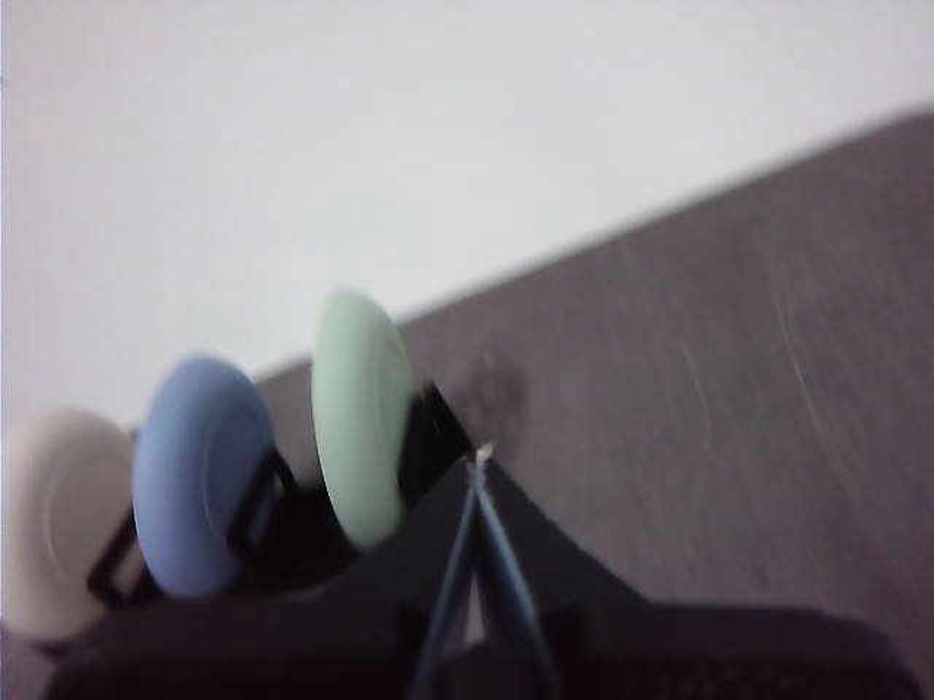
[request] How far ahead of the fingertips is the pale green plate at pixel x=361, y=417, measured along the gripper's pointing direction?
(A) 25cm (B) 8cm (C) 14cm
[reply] A
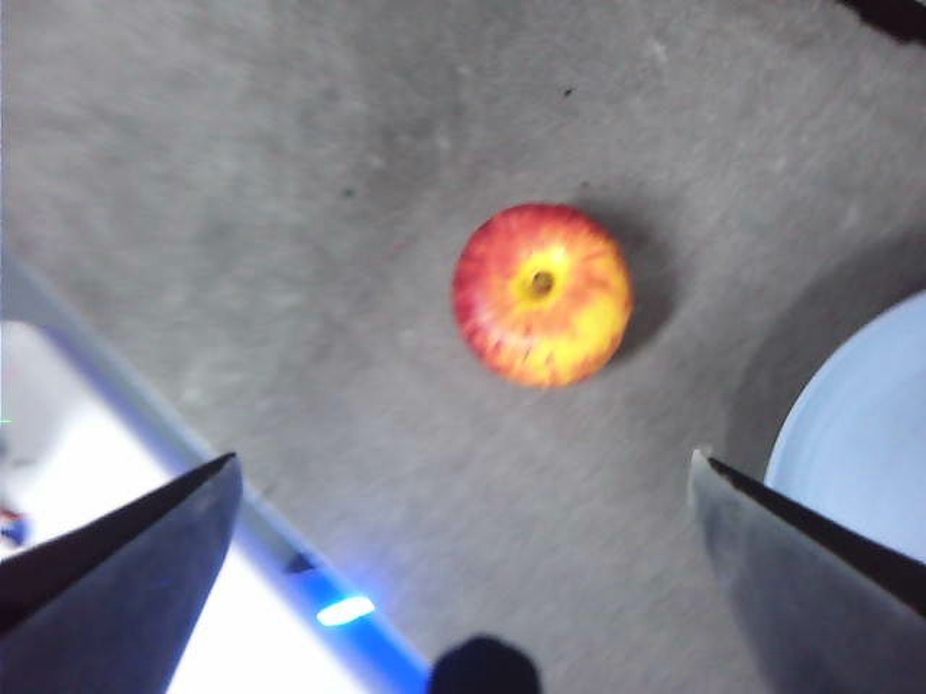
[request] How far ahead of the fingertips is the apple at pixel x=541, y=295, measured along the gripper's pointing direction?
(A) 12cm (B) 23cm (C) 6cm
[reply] A
